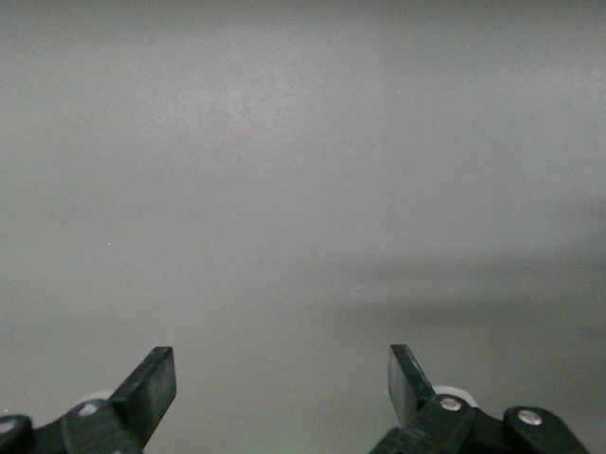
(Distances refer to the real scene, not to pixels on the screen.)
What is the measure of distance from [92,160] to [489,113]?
585mm

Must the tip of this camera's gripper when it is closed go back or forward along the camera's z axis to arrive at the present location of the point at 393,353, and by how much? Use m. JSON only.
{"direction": "back", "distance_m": 0.025}

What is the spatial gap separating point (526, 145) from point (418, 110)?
16.2 centimetres

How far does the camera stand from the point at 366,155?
52.9 centimetres

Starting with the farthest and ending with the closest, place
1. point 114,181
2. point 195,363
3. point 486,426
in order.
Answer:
point 195,363 → point 114,181 → point 486,426

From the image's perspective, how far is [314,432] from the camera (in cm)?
60.5

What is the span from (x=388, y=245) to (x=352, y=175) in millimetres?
117

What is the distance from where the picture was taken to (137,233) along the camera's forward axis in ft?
1.864

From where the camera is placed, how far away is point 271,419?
0.606 metres

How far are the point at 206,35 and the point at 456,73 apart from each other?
1.160 feet

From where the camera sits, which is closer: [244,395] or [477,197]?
[477,197]

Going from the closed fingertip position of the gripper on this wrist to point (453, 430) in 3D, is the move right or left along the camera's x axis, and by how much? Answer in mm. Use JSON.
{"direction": "right", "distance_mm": 48}

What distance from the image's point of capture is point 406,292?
558mm

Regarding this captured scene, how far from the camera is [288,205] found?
54.7cm

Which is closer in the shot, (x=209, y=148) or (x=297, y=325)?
(x=209, y=148)

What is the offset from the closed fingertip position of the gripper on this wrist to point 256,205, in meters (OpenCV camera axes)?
(-0.064, -0.100, 0.386)

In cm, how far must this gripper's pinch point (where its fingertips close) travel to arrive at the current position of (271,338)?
43.4

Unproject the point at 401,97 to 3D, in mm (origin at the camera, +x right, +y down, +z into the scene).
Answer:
(133, -187, 513)

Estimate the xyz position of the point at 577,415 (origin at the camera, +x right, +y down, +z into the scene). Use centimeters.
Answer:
(42.6, 29.0, 57.3)

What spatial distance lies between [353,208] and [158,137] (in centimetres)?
30.8

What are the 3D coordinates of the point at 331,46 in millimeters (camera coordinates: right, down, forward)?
(36, -257, 508)

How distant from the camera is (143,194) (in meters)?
0.558

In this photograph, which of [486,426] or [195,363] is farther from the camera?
[195,363]

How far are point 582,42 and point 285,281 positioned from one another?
1.726 feet

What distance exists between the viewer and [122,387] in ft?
0.388

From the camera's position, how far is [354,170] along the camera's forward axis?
0.533 m

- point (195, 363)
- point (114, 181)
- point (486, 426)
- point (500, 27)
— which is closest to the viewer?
point (486, 426)
